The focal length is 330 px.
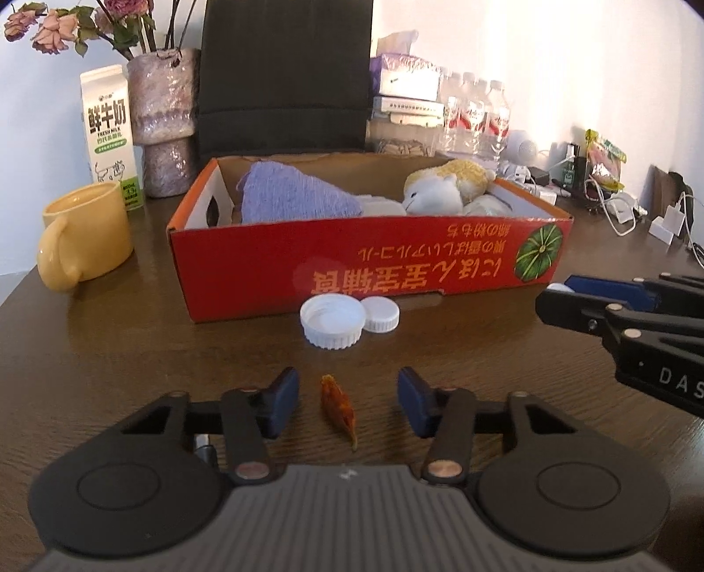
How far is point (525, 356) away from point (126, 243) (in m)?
0.376

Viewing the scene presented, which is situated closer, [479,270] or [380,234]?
[380,234]

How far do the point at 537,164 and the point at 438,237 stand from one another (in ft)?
2.173

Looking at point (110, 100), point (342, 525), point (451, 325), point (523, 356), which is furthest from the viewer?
point (110, 100)

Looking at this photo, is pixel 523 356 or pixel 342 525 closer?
pixel 342 525

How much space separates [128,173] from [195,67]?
0.190 m

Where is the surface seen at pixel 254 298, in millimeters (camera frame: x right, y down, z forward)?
(-63, 3, 213)

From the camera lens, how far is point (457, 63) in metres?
0.510

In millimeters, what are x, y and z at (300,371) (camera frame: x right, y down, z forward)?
(-28, 45, 187)

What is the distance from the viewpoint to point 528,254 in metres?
0.254

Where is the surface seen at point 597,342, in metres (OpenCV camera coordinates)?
(0.209, 0.041, 0.215)

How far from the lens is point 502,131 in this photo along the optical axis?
558 millimetres

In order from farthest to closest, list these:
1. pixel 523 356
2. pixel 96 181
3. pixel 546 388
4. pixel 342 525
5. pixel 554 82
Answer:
pixel 554 82 > pixel 96 181 > pixel 523 356 > pixel 546 388 > pixel 342 525

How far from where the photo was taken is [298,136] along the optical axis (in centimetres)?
45.2

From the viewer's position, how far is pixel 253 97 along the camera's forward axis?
406mm

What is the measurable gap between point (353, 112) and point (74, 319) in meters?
0.446

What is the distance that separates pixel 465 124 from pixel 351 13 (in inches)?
11.93

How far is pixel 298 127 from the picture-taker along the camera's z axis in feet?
1.457

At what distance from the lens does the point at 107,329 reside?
0.201m

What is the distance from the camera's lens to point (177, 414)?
0.252 ft

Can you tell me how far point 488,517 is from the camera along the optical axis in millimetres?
44

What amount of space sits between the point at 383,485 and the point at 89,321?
265 mm

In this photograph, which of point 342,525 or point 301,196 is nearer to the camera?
point 342,525
